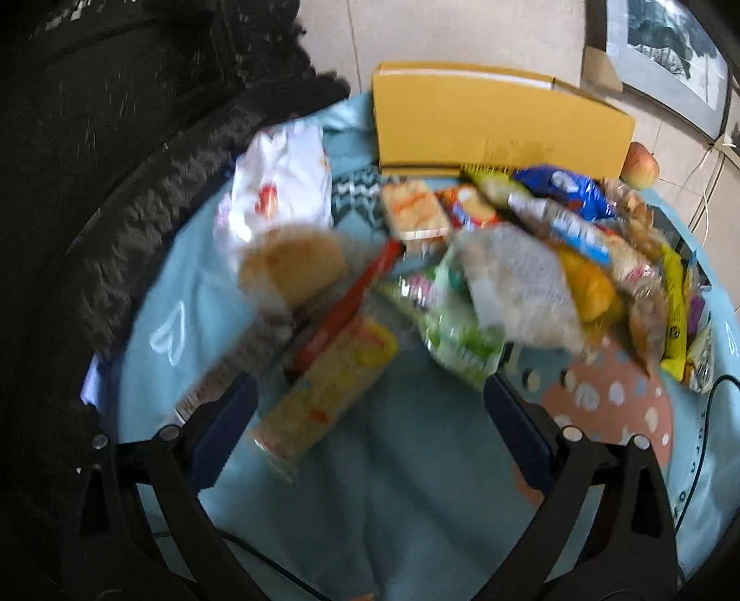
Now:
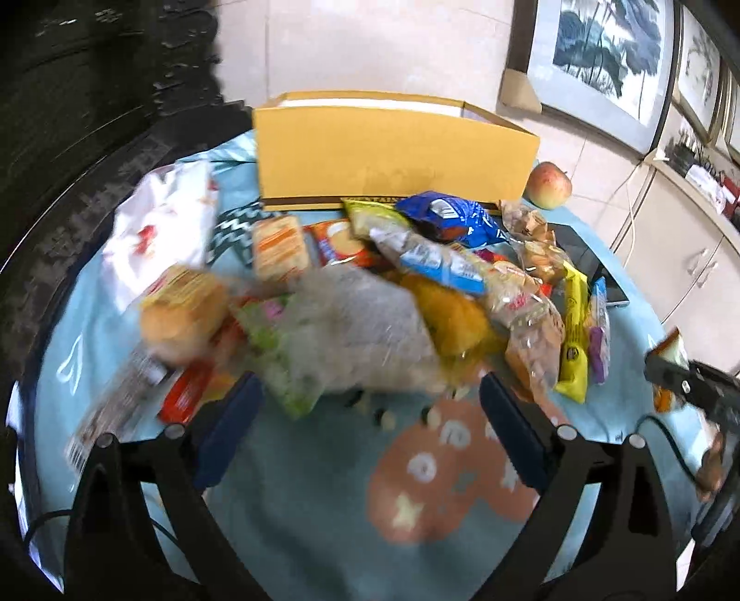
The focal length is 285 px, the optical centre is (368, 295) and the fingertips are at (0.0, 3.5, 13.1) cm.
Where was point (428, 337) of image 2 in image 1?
[572, 300]
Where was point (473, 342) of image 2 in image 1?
[604, 309]
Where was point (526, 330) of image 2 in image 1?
[644, 300]
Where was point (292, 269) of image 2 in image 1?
[433, 231]
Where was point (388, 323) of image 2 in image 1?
[552, 281]
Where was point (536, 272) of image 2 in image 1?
[640, 249]
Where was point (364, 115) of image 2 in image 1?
[471, 85]
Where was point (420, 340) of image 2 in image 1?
[570, 301]
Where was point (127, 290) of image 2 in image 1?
[244, 251]
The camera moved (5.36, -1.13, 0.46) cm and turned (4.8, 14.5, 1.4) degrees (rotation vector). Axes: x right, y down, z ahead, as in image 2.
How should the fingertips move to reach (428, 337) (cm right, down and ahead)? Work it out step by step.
Match in image 1: (572, 300)
Lens distortion: too large to triangulate
Depth by eye ≈ 17.4 cm
Right of the camera = (x - centre x) · depth / focal length = (428 - 368) · 17.4 / 285 = 3.7 cm
Down from the camera = (y - centre y) · depth / focal length = (337 - 295) · 17.4 / 285 = 2.6 cm
Offset = (right, down, depth) - fingertips = (3.7, 2.6, 17.4) - (0.0, 3.5, 13.1) = (3.7, -0.9, 4.3) cm
Between the fingers? no
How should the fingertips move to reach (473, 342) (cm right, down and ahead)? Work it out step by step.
Match in image 1: (604, 309)
Lens distortion: too large to triangulate
Depth by eye ≈ 18.4 cm
Right of the camera ≈ 7.2 cm
Down from the camera ≈ 3.3 cm
Offset = (right, down, depth) - fingertips = (7.2, 3.3, 18.4) - (0.0, 3.5, 13.1) = (7.2, -0.2, 5.3) cm
Between the fingers? no
